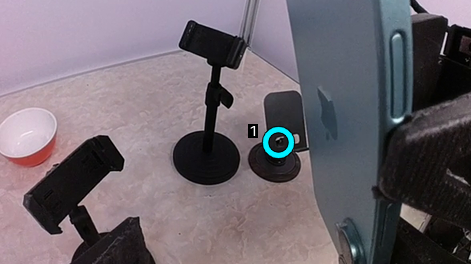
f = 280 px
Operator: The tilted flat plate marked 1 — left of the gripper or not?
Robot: Nope.
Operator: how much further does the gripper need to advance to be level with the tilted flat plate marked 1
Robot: 295mm.
